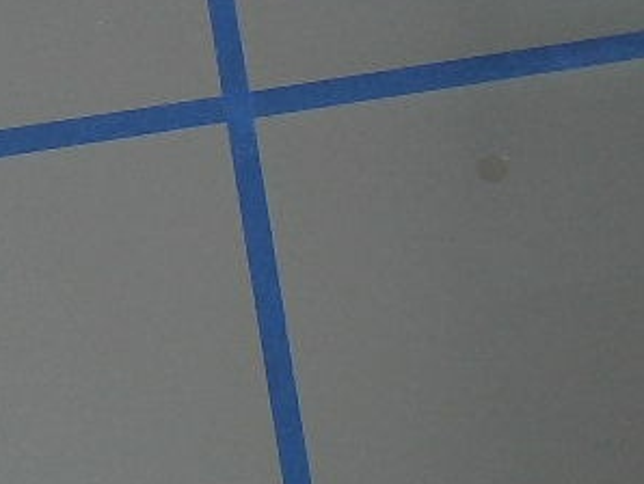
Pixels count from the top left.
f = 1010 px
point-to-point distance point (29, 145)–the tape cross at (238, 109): 7.9 centimetres
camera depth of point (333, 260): 37.1 centimetres
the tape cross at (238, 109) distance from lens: 37.2 centimetres
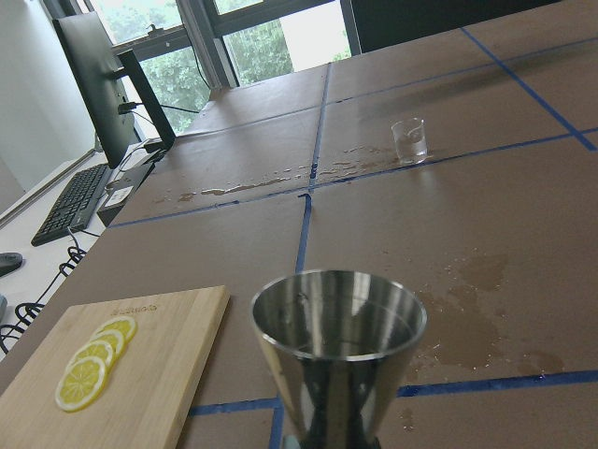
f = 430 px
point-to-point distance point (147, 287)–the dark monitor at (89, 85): 54.4 centimetres
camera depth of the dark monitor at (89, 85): 92.2 centimetres
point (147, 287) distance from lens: 61.6 centimetres
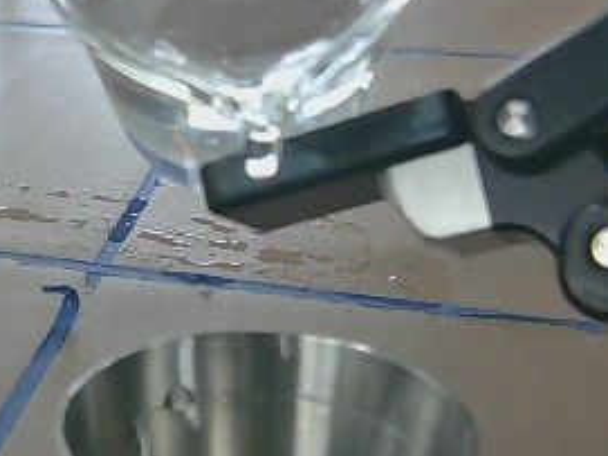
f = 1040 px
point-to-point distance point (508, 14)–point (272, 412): 87.1 centimetres
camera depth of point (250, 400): 19.0 centimetres
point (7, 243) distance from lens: 58.9 centimetres
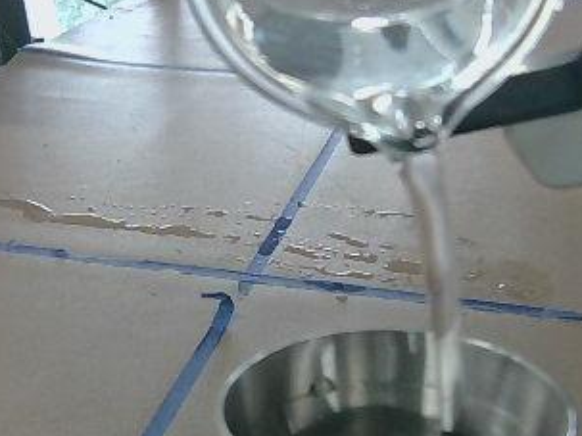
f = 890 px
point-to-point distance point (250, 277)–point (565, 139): 44.3 centimetres
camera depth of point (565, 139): 14.4 centimetres
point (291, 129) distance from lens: 80.6 centimetres
